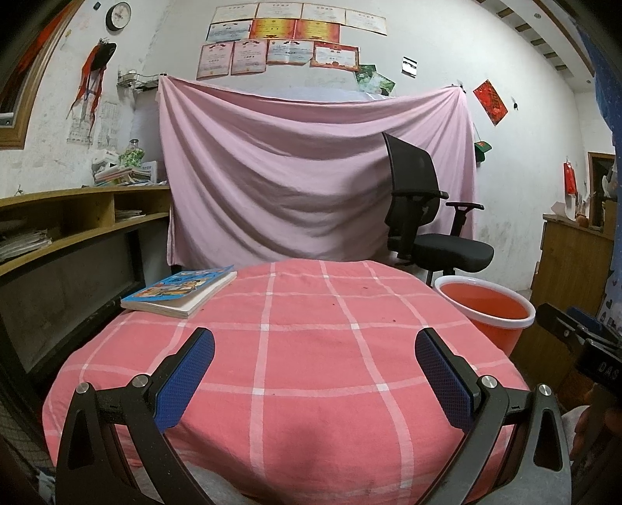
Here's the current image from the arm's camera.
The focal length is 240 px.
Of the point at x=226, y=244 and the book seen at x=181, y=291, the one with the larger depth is the point at x=226, y=244.
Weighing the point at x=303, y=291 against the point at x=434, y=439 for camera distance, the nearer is the point at x=434, y=439.
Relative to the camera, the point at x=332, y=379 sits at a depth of 7.7 inches.
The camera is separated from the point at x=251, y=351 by 9.0 inches.
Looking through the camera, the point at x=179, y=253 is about 43.0 inches away.
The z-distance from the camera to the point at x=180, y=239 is 42.1 inches.
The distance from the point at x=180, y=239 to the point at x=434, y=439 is 48.5 inches.
